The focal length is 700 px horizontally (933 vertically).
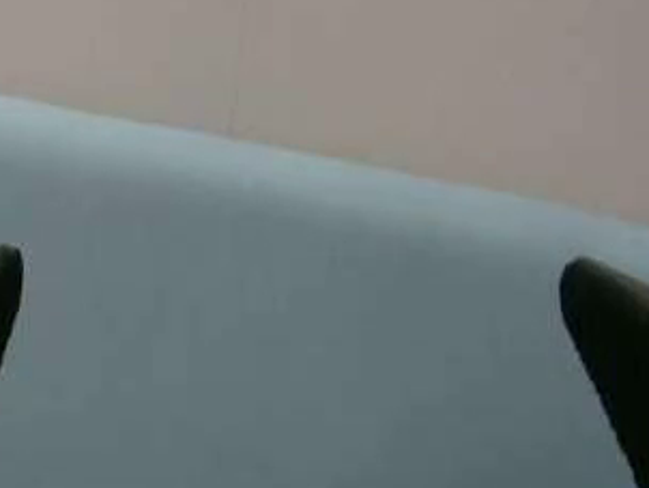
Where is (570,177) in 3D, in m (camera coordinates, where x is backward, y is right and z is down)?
(-0.931, 0.307, -0.062)

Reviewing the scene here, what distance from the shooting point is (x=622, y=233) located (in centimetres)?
84.6

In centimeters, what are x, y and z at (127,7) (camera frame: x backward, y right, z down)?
(-79.0, -22.8, -20.5)

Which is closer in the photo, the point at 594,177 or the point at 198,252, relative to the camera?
the point at 198,252

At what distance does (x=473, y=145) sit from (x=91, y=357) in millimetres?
502

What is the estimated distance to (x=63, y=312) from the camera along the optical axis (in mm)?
690

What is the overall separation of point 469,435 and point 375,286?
167 millimetres

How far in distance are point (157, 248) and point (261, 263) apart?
0.108 metres

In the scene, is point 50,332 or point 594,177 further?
point 594,177

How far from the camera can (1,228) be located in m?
0.671

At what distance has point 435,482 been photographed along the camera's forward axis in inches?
30.94

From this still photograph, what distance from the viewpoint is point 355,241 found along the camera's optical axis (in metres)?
0.747

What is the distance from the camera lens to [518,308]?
789 millimetres

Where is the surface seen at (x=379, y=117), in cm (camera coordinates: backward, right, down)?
(-86.9, 6.3, -11.5)

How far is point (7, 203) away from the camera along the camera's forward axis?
2.205 ft

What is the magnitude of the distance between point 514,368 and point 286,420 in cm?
25.5

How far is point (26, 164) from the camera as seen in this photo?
67.4 cm

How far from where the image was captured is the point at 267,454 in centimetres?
74.3

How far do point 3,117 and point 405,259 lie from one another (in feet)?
1.428

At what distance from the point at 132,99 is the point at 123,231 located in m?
0.162
